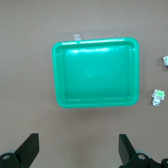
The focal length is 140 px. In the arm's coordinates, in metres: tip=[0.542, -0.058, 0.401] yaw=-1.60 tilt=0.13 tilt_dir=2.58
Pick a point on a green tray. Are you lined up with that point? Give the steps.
Green tray: pixel (95, 71)
Spot straight below the gripper: (91, 80)
Gap right in the image: about 0.016 m
Gap up in the image: about 0.036 m
Image right, in the arm's axes = (cos(yaw), sin(yaw)) = (cos(-1.60), sin(-1.60)) = (-0.029, -1.000)
Image up, in the arm's axes = (-sin(yaw), cos(yaw)) = (1.000, -0.029)
Move = gap right * image right + gap up * image up = 0.016 * (-0.029, -1.000) + 0.036 * (1.000, -0.029) = (0.036, -0.017) m
Goal = tip + move = (0.542, -0.058) + (0.036, -0.017) = (0.578, -0.075) m
Length of the move = sqrt(0.036^2 + (-0.017)^2) = 0.040 m
Lined up (within 0.02 m)? 0.040 >= 0.02, so no
